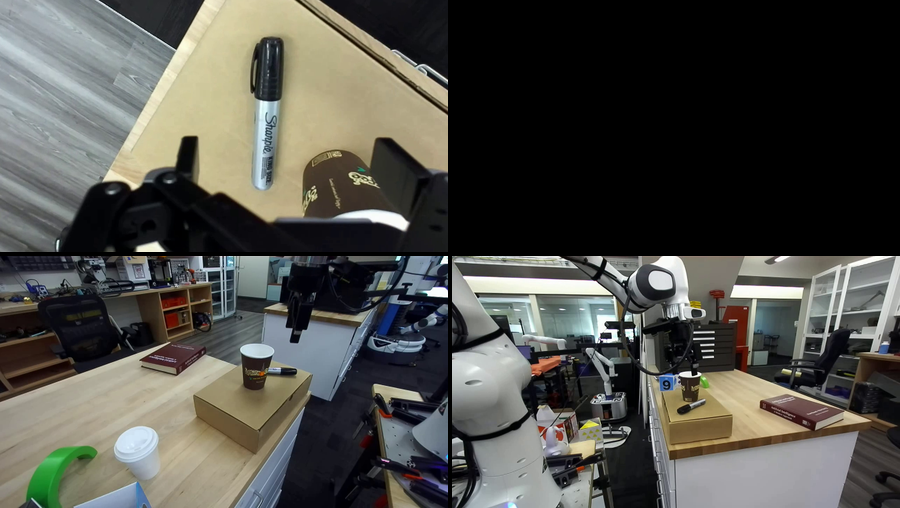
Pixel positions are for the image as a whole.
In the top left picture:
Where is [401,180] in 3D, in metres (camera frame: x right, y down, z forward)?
(0.074, 0.023, 0.135)

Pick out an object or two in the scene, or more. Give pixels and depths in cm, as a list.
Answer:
- tan box [210, 97]: 29.1 cm
- black marker [267, 119]: 26.9 cm
- brown coffee cup [338, 189]: 23.1 cm

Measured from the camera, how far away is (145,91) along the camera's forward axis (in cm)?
134.8

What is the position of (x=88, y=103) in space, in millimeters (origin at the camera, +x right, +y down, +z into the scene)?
(-590, -99, 1400)

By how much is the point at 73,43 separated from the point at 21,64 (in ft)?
0.87

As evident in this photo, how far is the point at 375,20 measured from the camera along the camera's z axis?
1136mm

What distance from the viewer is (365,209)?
0.20m

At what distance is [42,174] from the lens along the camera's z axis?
1.59 metres

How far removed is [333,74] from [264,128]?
2.90 inches

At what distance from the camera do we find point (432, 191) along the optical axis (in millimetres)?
107

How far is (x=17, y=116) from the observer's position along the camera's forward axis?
4.812 feet

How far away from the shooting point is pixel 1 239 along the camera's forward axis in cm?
181.4

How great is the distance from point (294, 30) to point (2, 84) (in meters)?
1.53

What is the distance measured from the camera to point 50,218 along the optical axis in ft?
5.61

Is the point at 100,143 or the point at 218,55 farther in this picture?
the point at 100,143

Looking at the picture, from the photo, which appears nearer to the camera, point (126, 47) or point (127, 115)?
point (126, 47)

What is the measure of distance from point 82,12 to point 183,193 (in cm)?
133.2

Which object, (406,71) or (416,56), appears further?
(416,56)
